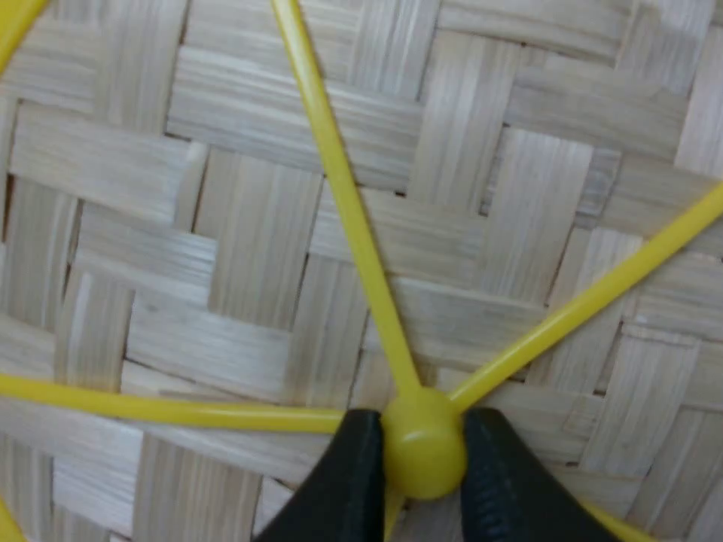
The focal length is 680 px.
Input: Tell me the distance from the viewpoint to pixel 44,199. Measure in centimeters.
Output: 12.9
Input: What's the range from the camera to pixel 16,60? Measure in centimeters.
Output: 12.5
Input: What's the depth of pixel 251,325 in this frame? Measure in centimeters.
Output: 12.5
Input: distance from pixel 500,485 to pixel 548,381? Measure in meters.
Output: 0.035
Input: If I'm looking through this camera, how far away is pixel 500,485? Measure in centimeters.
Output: 8.8
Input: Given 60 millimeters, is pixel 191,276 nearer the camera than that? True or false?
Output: False
